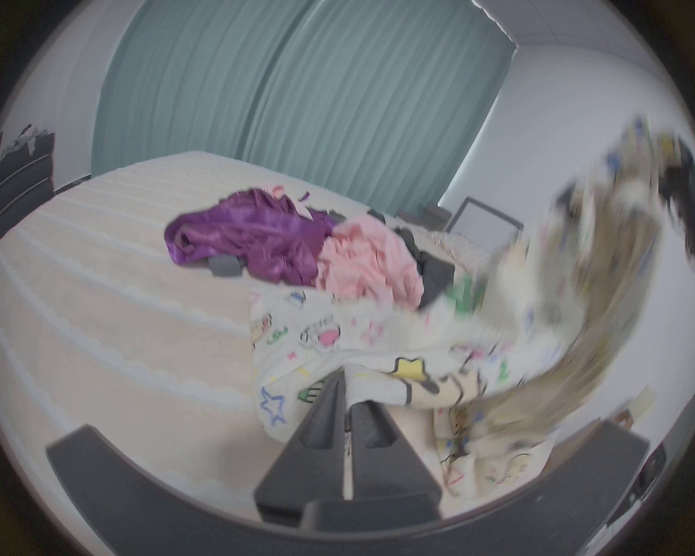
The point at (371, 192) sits 149.9 cm from the camera.
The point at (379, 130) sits 119.8 cm from the camera.
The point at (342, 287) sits 26.0 cm from the camera.
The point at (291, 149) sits 116.5 cm from the camera.
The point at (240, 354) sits 15.8 cm from the camera.
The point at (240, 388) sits 13.4 cm from the camera.
